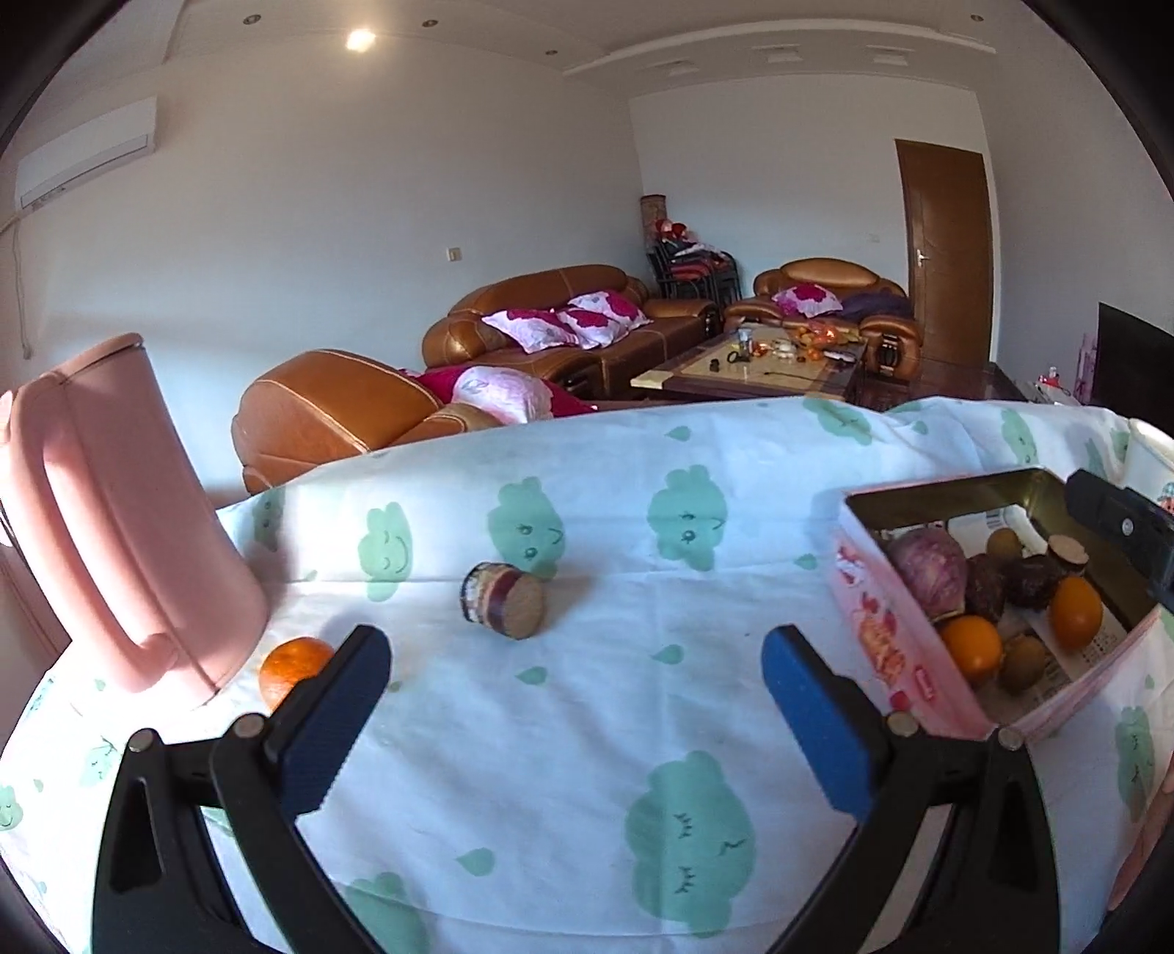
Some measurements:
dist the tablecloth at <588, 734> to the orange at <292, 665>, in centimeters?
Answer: 13.8 cm
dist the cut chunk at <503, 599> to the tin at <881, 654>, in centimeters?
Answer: 17.5 cm
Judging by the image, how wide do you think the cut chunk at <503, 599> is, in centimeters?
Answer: 4.4 cm
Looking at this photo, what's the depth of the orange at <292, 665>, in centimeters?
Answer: 16.9 cm
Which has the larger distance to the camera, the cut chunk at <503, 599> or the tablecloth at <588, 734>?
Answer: the cut chunk
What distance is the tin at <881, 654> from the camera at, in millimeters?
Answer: 153 mm
